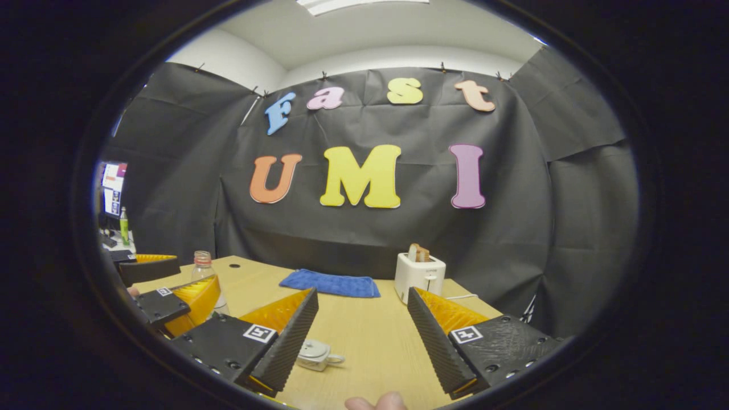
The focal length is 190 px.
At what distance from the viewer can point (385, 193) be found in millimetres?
741

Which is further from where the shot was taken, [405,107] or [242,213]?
[242,213]

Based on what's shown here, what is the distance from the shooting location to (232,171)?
0.92 m

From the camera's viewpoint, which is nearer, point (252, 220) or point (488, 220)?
point (488, 220)

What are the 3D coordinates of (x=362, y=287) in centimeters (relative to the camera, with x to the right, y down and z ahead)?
(-1.4, 32.5, 61.2)

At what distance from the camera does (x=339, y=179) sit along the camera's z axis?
792 mm

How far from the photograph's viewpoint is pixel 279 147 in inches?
35.81

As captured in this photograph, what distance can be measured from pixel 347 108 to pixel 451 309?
1.05 metres

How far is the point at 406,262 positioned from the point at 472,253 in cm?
34.2

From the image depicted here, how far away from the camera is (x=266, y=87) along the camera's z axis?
1.12 metres

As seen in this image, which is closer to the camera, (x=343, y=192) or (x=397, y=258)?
(x=397, y=258)

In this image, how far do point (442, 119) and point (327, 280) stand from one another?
95.7 centimetres

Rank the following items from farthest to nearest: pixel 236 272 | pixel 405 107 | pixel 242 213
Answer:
pixel 242 213, pixel 405 107, pixel 236 272

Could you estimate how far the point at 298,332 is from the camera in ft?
0.28

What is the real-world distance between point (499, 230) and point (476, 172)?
0.959ft

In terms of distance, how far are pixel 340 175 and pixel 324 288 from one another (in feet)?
1.76

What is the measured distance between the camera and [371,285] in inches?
25.02

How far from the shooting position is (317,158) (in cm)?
83.9

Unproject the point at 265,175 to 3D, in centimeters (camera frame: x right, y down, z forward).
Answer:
(-55.9, -21.9, 88.2)

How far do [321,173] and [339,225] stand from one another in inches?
11.36

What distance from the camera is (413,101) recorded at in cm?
77.4

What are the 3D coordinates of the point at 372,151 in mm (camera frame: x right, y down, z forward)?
(28, -298, 775)

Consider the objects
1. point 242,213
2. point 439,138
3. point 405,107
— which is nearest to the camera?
point 439,138
